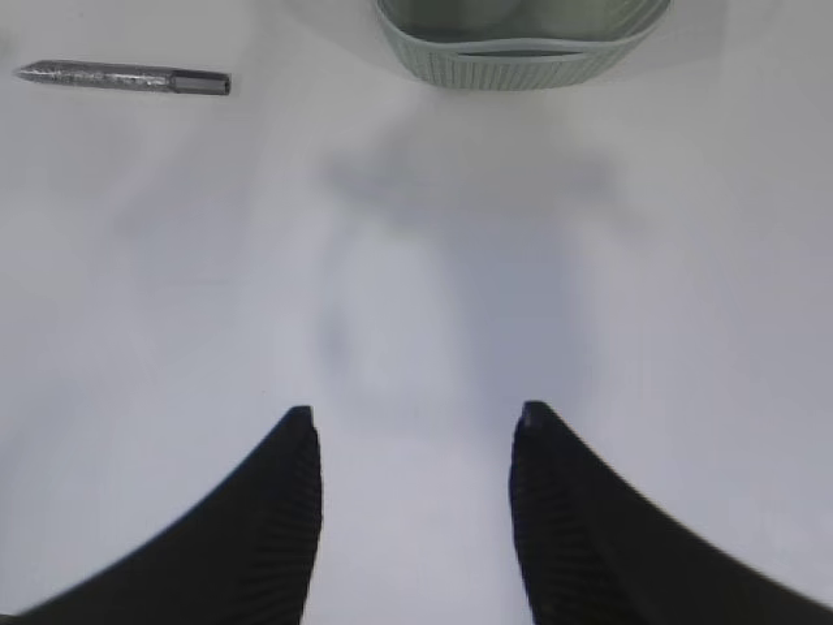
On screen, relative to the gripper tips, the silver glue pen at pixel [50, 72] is higher.
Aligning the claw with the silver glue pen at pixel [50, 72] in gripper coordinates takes 21.6 cm left and 3.0 cm up.
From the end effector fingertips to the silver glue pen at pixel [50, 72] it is 38.6 cm.
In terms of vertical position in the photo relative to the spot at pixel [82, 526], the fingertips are further up.
